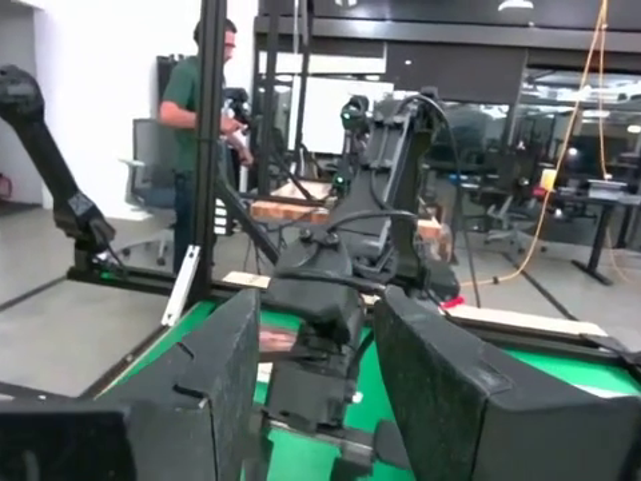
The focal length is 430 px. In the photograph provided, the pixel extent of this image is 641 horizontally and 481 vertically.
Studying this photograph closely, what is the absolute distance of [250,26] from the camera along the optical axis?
11.330 ft

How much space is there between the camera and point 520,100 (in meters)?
3.85

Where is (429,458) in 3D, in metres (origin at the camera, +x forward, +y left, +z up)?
(0.079, -0.019, -0.039)

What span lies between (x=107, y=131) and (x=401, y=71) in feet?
9.21

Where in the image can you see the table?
(558, 374)

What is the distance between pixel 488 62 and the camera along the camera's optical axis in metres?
3.85

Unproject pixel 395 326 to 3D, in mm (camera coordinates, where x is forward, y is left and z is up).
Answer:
(91, -15, -18)

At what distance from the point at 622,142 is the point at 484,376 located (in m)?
4.75

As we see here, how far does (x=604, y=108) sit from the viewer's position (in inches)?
153.61

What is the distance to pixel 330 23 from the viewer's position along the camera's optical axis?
378.4cm

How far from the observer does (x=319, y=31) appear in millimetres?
3791

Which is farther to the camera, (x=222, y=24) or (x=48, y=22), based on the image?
(x=48, y=22)

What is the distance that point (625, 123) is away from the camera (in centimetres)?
393.0

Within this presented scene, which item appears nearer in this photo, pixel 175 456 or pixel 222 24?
pixel 175 456

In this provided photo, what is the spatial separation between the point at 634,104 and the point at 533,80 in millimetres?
900

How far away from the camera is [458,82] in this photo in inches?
153.00

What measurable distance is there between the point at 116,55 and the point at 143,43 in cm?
27.8

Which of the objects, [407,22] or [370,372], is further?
[407,22]
